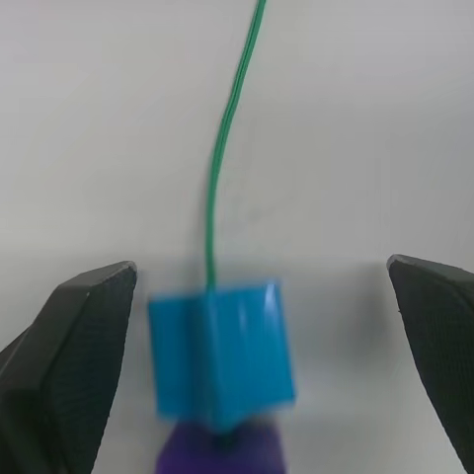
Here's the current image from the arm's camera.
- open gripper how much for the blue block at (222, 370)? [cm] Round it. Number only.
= 3
